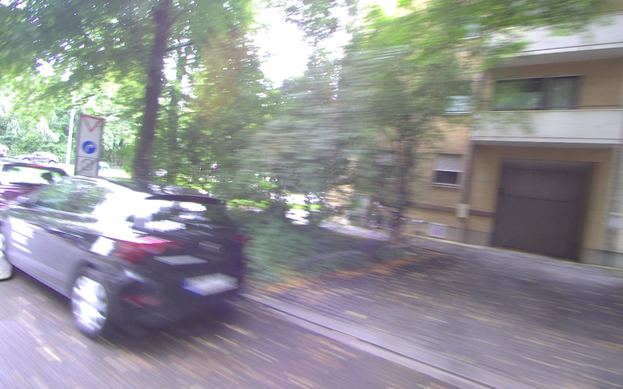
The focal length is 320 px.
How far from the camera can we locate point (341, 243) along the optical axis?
8082 mm

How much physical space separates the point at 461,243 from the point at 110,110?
39.9m

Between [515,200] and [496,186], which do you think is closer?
[496,186]

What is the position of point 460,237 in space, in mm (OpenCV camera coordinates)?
(5613, 1259, 12205)

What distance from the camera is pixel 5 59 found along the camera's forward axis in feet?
23.6

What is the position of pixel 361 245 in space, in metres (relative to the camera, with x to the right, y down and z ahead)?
(1.23, 1.01, 8.02)

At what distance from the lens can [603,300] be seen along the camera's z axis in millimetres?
5941

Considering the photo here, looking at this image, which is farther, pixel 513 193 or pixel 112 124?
pixel 112 124

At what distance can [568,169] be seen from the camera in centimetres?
1248

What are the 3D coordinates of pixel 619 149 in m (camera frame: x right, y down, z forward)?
(9.49, -1.59, 9.92)

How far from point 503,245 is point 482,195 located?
2.81 meters

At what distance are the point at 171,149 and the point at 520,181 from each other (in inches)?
559

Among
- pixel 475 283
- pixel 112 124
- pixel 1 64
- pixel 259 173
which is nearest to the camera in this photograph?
pixel 259 173

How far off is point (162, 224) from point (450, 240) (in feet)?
38.3

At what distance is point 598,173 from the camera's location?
10.3m

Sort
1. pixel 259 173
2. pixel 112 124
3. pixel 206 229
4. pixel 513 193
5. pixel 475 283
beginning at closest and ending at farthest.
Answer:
pixel 206 229
pixel 259 173
pixel 475 283
pixel 513 193
pixel 112 124

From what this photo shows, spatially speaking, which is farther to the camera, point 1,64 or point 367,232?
point 367,232

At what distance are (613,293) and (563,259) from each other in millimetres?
4864

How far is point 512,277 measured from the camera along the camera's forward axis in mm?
7346

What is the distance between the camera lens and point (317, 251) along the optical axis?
6841 mm

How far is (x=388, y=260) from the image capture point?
7.42 meters

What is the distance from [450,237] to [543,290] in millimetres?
6038

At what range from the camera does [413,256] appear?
8.40 meters
